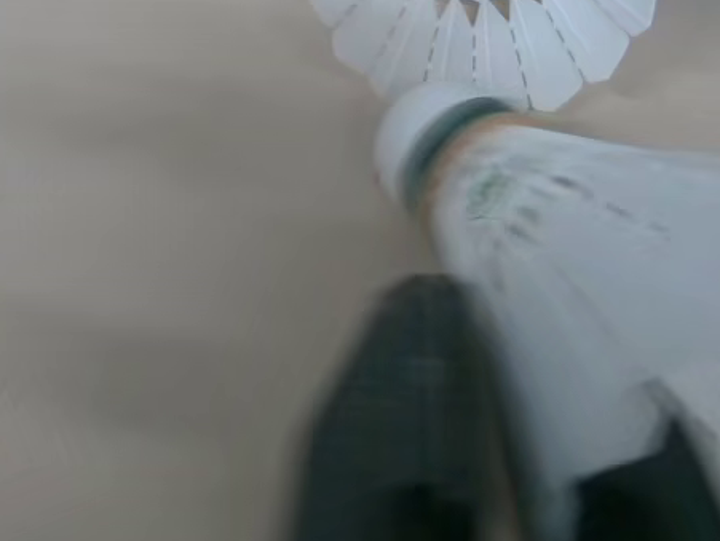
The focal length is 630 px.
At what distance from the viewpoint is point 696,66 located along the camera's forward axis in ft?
0.414

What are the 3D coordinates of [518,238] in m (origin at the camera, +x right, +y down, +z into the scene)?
(0.022, -0.004, 0.085)

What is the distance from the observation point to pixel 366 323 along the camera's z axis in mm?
90

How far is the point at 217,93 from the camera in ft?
0.448

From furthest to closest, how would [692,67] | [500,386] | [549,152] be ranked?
[692,67] > [549,152] > [500,386]

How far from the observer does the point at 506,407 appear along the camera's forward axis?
0.219 feet

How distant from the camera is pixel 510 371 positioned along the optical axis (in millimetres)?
70

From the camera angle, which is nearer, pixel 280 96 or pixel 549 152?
pixel 549 152

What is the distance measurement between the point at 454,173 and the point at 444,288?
2.6 centimetres

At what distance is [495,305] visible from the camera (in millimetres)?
78

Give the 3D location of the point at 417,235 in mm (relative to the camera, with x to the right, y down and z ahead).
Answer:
(11, -7, 116)

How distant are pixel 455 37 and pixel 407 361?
0.274ft

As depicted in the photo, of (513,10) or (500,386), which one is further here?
(513,10)

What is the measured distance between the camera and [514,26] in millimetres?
125

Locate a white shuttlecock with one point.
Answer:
(655,283)

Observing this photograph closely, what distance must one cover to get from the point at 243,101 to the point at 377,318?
2.92 inches

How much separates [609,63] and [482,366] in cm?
8.9

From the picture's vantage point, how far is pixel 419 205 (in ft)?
0.360
